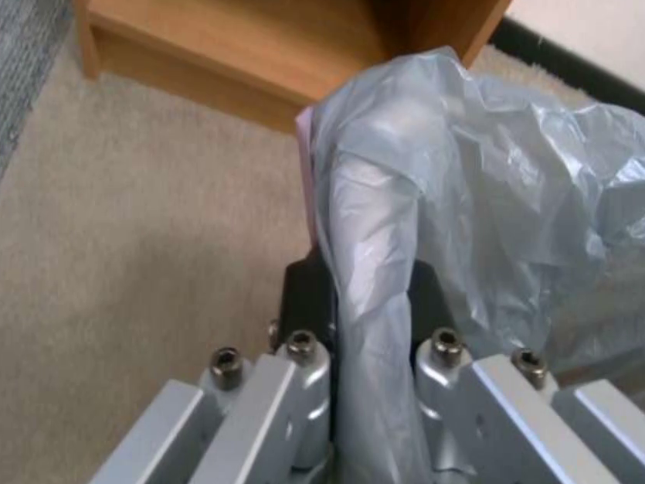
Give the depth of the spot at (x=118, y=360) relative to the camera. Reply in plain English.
The spot at (x=118, y=360) sits 0.324 metres from the camera.
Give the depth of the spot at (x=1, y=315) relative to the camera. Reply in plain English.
The spot at (x=1, y=315) sits 0.305 metres from the camera.
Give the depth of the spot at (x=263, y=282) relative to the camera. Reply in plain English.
The spot at (x=263, y=282) sits 0.401 metres from the camera.
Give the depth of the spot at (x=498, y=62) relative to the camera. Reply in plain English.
The spot at (x=498, y=62) sits 0.769 metres from the camera.
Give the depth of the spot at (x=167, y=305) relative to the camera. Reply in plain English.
The spot at (x=167, y=305) sits 0.357 metres from the camera.
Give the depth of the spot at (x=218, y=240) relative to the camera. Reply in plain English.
The spot at (x=218, y=240) sits 0.399 metres from the camera.
